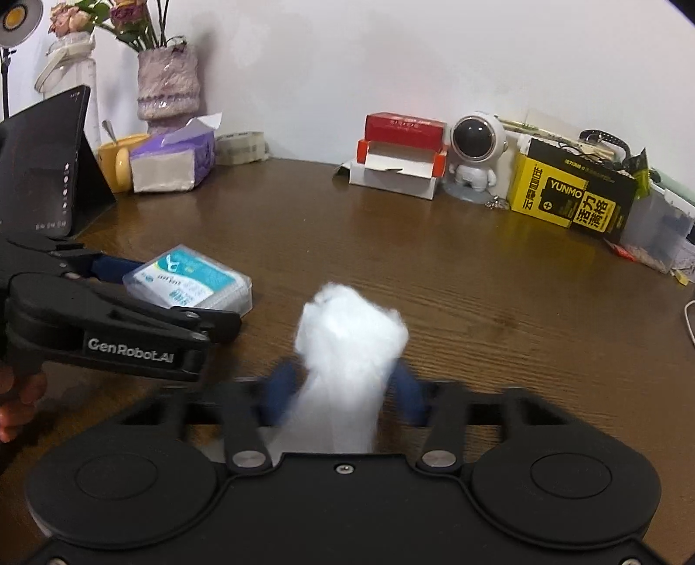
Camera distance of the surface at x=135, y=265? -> Somewhere near 200 mm.
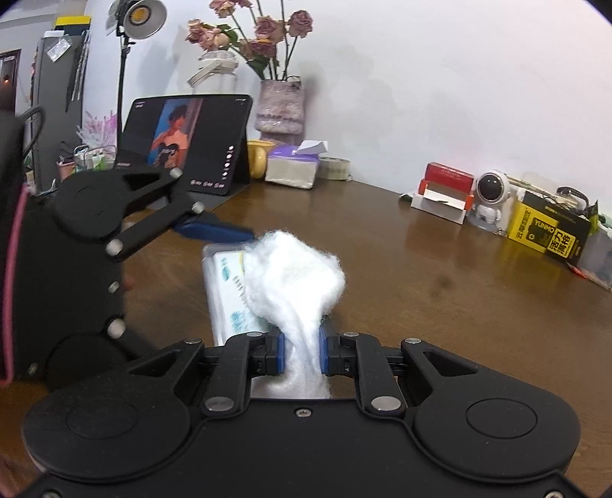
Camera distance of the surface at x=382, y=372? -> Somewhere near 73 mm.
